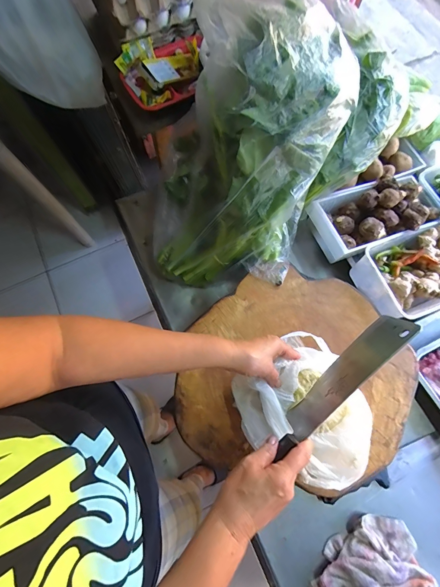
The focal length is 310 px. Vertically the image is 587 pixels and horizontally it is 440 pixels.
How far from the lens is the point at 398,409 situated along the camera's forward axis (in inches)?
21.06

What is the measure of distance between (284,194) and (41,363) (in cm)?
43.2

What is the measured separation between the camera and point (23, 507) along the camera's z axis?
0.620 feet

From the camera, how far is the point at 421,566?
1.728ft

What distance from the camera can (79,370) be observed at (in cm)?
34.8

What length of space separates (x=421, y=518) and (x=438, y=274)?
0.465 meters

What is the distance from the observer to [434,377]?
0.609 m

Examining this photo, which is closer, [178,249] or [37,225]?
[178,249]

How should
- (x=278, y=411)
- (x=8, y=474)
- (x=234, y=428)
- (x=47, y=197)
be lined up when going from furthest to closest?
(x=47, y=197) → (x=234, y=428) → (x=278, y=411) → (x=8, y=474)

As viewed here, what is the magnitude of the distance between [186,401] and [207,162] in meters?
0.429

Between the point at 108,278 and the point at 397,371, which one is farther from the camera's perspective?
the point at 108,278

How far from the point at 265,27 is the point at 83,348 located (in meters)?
0.469

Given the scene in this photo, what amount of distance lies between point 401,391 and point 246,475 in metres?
0.345

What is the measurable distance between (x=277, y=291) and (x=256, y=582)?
1141mm

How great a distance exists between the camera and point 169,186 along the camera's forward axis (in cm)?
61.2

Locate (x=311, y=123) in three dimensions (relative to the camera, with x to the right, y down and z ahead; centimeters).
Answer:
(13.8, -25.5, 45.8)

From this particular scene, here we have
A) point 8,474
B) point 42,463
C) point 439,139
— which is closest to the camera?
point 8,474

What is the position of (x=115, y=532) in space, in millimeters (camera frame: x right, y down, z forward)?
(-86, 196, 251)

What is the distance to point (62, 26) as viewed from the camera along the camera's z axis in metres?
0.604

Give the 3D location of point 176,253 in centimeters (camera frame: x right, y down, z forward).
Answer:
(-9.3, -8.4, 65.0)

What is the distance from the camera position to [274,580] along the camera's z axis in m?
0.557

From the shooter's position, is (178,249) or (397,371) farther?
(178,249)

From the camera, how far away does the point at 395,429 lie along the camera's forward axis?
0.524m
